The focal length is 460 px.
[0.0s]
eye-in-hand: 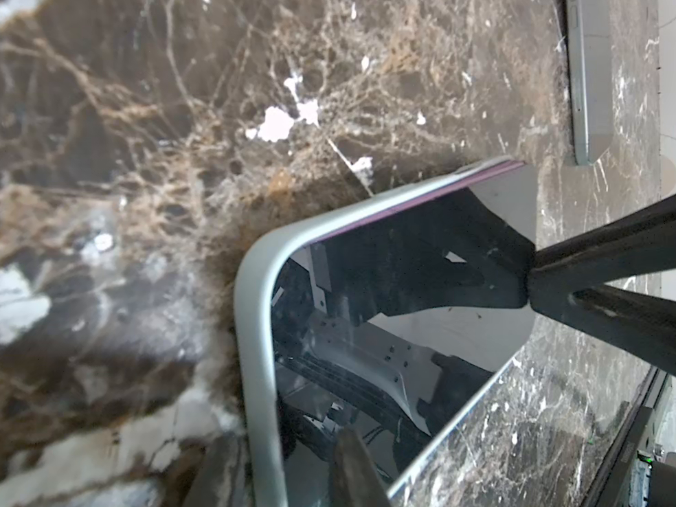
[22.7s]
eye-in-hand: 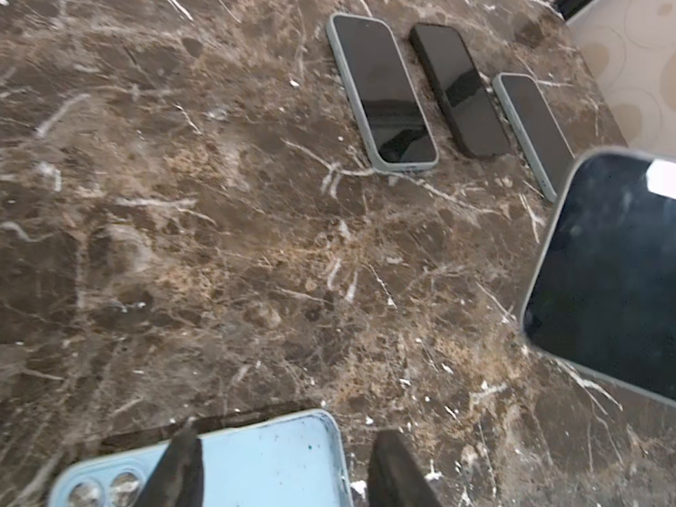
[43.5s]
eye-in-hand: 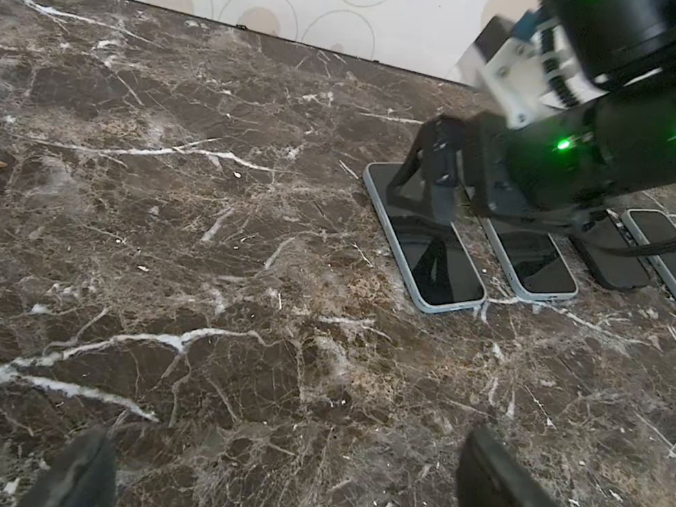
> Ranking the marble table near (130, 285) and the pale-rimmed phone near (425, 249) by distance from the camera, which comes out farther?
pale-rimmed phone
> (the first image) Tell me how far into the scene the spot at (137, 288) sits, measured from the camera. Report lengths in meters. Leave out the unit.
0.082
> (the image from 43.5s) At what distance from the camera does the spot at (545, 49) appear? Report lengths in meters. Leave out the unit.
0.295
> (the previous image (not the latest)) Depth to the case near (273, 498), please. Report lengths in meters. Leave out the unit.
0.256
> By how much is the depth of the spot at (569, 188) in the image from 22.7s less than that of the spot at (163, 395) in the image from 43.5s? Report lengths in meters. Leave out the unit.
0.118
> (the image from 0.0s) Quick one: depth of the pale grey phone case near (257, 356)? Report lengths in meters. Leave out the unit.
0.093
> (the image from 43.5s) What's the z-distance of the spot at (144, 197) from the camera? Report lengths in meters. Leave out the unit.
0.352
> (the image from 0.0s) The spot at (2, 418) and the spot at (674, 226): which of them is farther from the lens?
spot at (674, 226)
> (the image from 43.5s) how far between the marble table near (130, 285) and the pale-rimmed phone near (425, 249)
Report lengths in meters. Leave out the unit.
0.256
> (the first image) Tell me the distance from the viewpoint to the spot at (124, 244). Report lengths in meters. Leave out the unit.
0.079
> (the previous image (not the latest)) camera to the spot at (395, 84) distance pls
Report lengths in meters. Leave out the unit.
0.419
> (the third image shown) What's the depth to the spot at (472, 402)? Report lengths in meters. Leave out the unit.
0.382
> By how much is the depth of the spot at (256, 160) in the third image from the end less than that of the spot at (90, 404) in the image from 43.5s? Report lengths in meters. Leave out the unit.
0.167
